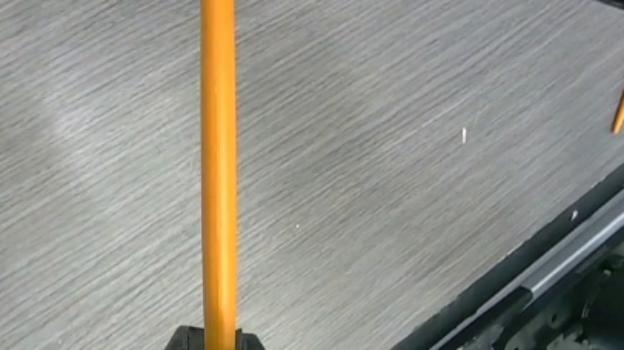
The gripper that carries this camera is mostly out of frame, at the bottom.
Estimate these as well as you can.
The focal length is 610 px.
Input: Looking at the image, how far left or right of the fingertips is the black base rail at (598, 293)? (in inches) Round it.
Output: right 10
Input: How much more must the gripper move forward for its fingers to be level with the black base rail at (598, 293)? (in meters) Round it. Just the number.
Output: 0.17
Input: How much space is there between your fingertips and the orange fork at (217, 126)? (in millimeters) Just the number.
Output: 63
